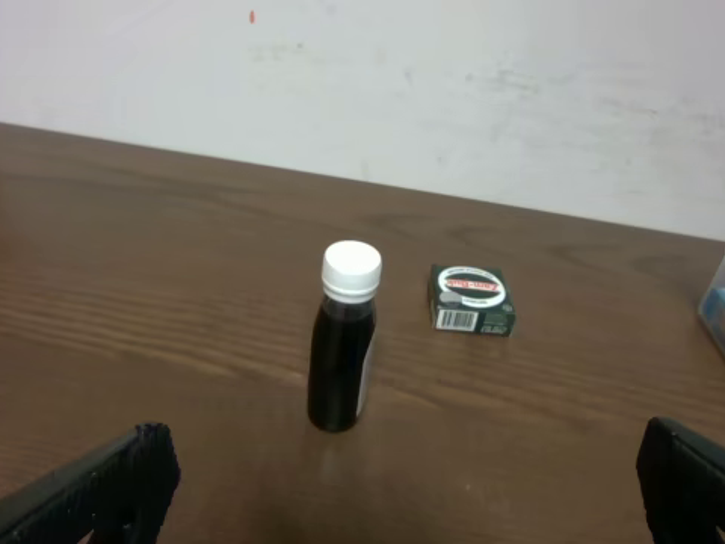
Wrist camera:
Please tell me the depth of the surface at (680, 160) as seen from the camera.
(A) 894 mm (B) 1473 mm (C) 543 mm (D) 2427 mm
(C) 543 mm

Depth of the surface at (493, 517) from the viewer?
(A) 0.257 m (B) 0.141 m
(A) 0.257 m

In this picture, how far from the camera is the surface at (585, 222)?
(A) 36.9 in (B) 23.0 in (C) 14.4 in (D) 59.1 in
(B) 23.0 in

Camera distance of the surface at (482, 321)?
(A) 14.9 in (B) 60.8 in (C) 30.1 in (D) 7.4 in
(A) 14.9 in

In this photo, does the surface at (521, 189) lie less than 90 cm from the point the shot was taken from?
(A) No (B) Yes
(B) Yes

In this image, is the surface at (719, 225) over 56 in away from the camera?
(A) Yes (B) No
(B) No

